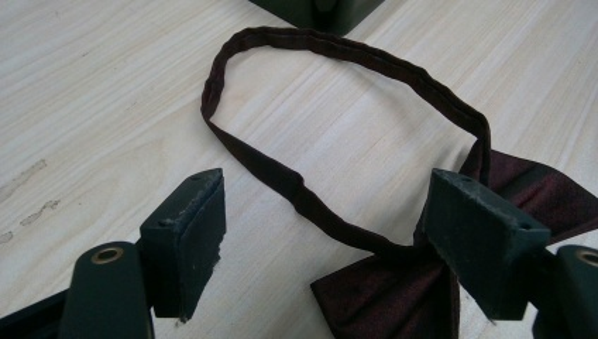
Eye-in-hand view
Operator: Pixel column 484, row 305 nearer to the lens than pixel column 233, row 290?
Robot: Yes.
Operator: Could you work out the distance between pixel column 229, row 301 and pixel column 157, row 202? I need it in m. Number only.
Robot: 0.060
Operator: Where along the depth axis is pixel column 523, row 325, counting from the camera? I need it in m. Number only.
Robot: 0.104
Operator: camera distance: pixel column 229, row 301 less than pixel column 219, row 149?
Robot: Yes.
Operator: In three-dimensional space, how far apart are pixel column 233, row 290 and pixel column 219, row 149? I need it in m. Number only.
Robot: 0.072
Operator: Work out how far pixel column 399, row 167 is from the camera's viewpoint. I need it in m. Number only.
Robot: 0.158
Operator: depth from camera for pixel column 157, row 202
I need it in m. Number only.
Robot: 0.150
